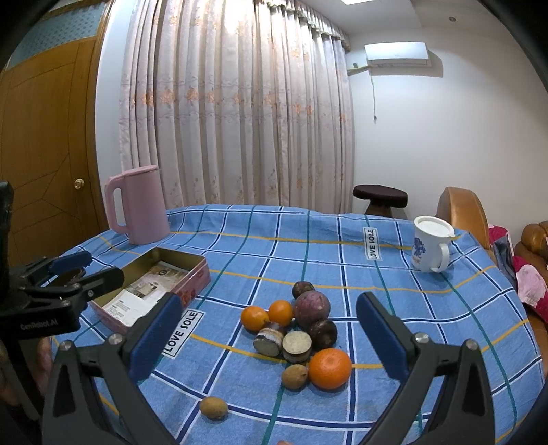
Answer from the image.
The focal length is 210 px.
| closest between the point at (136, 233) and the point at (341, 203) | The point at (136, 233) |
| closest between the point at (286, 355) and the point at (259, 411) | The point at (259, 411) |
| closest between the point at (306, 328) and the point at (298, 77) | The point at (306, 328) |
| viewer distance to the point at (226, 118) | 126.0 cm |
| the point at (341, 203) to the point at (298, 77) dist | 156.2 cm |
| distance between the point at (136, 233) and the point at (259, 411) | 54.9 cm |
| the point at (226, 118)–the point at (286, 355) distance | 143.3 cm |
